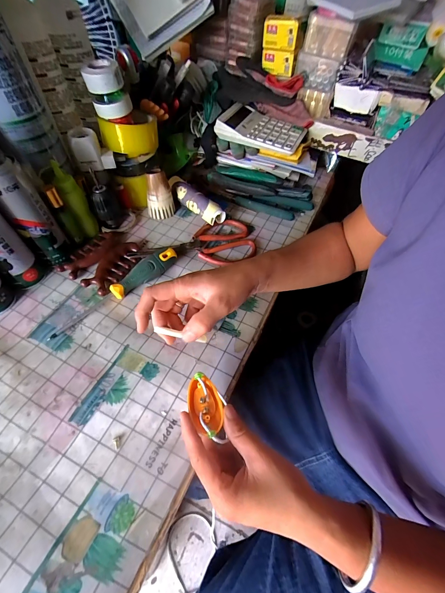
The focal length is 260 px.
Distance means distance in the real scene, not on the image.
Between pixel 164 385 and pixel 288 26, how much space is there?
24.79 inches

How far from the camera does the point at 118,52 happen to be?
40.1cm

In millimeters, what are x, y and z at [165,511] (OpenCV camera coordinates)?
(-53, 202, 244)

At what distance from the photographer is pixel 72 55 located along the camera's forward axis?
385 millimetres

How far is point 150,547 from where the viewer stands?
231mm

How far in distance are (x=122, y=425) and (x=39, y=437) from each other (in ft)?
0.280

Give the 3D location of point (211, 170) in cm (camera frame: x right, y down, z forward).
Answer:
(-2.1, -25.2, 52.7)

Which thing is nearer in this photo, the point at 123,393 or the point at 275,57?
the point at 123,393

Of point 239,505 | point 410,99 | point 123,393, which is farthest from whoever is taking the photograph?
point 410,99

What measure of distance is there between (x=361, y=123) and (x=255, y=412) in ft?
1.918

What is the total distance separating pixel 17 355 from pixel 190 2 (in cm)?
59.7

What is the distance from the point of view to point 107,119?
0.406 metres

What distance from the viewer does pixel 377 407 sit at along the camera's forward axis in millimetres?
283

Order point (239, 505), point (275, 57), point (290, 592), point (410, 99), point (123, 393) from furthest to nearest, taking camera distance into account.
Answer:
1. point (275, 57)
2. point (410, 99)
3. point (290, 592)
4. point (123, 393)
5. point (239, 505)

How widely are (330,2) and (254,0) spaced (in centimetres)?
12.8

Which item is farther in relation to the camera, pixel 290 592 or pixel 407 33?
pixel 407 33

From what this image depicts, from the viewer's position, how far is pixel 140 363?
32.3 centimetres

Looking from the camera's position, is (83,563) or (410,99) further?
(410,99)

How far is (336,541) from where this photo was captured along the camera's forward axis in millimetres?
201

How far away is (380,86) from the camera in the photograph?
47.0cm

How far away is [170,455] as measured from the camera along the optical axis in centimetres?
27.1

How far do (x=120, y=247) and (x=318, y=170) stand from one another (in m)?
0.456

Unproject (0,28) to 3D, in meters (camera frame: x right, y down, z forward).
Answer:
(-0.238, -0.288, 0.291)
